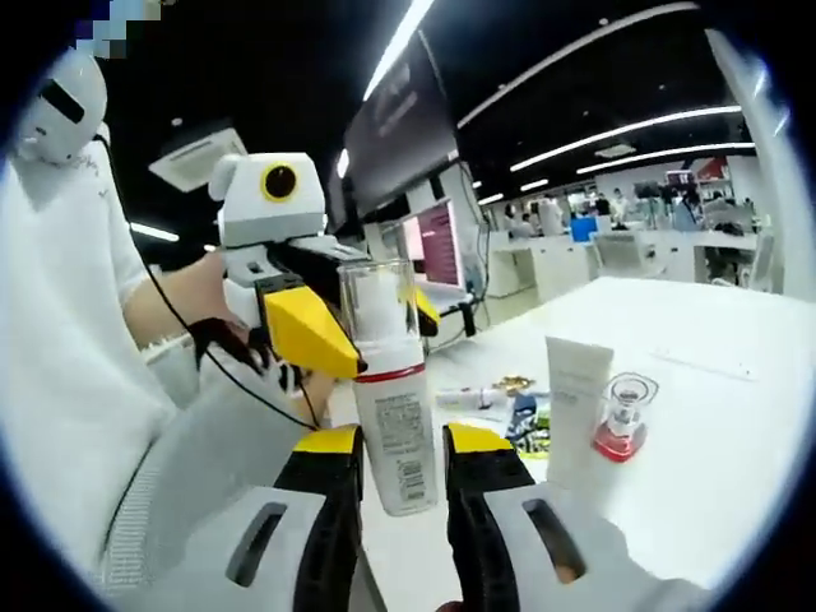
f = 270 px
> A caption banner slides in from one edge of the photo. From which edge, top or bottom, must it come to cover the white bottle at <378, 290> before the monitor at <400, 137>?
bottom
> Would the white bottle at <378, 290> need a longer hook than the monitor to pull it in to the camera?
no
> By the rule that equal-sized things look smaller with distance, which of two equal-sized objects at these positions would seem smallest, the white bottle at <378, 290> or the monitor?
the monitor
